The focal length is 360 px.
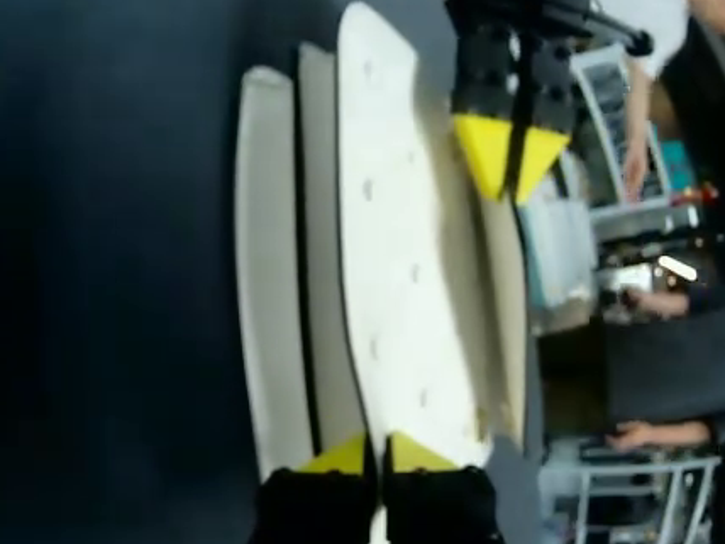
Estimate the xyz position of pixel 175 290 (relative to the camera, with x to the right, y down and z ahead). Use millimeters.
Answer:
(-63, 5, 109)

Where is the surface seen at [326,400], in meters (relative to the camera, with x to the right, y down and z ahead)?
(-0.015, 0.053, 0.143)

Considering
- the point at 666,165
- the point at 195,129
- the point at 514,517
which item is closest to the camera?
the point at 195,129

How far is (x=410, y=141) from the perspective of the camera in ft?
0.463

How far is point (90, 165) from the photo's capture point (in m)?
0.090

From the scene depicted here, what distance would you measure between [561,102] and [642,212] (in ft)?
8.666

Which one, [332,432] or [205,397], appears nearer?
[205,397]

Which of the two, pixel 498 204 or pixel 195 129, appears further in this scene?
pixel 498 204

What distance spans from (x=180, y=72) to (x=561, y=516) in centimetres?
409.6

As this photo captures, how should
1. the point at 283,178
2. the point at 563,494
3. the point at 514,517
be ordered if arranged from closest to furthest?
the point at 283,178
the point at 514,517
the point at 563,494

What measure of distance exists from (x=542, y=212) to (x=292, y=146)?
5.311 feet

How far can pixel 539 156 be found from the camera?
14.3 centimetres

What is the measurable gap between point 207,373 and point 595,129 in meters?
3.109

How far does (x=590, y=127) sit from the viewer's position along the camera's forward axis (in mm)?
2304

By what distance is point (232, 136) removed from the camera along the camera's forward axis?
13.7 cm

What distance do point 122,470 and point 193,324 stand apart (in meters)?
0.055

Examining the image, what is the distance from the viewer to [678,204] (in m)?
1.713

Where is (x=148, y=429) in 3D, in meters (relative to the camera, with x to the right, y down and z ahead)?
(-0.068, 0.048, 0.091)

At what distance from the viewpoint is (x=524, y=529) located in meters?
0.345

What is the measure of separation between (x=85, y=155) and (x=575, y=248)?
173.4 cm

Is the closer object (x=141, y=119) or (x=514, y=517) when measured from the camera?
(x=141, y=119)

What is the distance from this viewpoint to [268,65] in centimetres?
15.8

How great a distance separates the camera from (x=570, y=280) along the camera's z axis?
1476 mm
